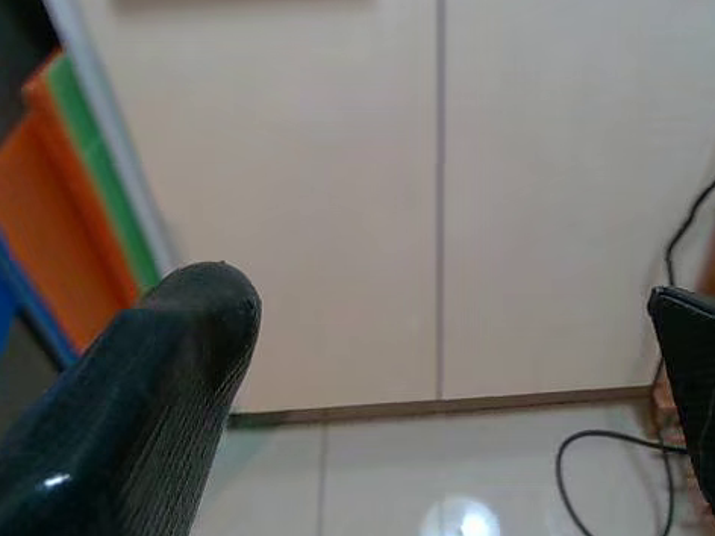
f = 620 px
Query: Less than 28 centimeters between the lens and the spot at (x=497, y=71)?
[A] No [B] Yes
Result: A
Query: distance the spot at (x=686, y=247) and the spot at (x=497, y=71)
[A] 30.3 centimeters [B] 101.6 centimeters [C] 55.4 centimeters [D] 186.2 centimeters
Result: A
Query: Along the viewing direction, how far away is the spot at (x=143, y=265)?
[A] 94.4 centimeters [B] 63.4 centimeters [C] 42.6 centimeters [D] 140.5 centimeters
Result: B
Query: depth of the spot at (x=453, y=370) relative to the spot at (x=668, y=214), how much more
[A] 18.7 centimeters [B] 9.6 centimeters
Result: A
